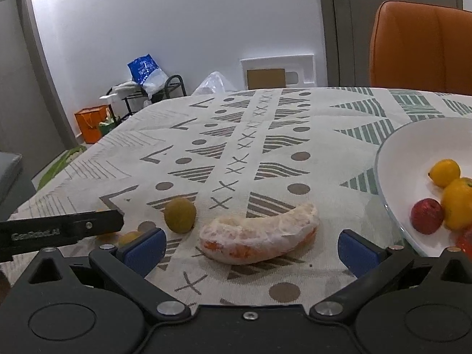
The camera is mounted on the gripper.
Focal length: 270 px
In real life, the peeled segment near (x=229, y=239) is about 81 mm long.
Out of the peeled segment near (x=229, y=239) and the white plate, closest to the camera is the peeled segment.
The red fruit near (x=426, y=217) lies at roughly 150 mm from the camera.
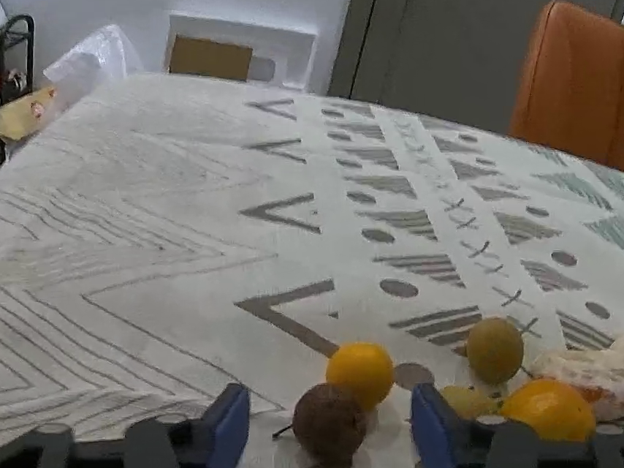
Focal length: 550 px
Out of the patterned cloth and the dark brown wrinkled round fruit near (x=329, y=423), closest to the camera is the dark brown wrinkled round fruit.
